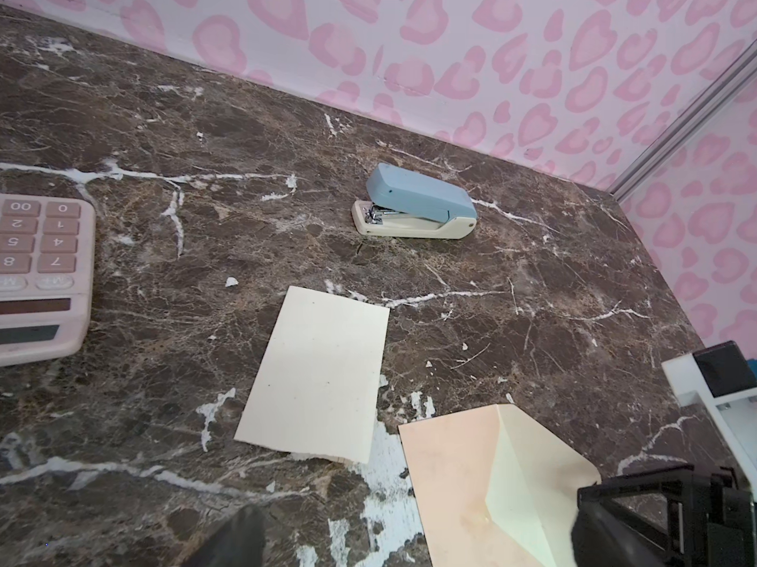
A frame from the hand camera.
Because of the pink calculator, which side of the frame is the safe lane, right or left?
Right

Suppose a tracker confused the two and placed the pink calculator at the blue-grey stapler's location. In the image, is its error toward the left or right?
Right

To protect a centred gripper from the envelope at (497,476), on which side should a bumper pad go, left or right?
Right

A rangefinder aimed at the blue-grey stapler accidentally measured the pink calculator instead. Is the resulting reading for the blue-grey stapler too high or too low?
Too low

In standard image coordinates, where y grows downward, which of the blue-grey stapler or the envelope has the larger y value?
The envelope

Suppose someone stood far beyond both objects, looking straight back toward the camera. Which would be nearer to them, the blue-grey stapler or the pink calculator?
The blue-grey stapler

